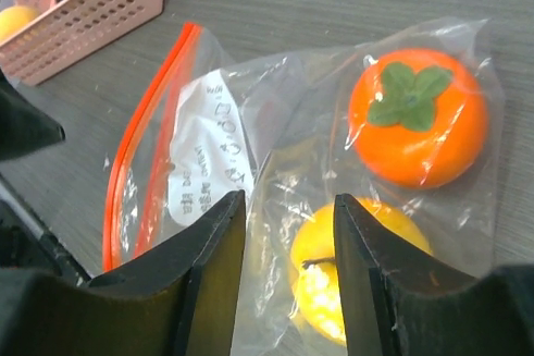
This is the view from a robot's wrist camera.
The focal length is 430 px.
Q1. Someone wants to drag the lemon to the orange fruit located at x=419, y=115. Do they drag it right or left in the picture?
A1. Right.

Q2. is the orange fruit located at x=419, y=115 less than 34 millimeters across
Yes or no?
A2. No.

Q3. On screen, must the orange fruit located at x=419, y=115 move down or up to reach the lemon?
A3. Down.

